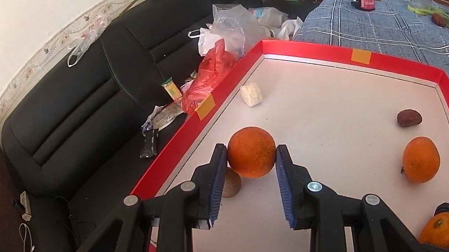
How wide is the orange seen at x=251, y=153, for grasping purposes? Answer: 0.028 metres
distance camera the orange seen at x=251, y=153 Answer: 0.108 metres
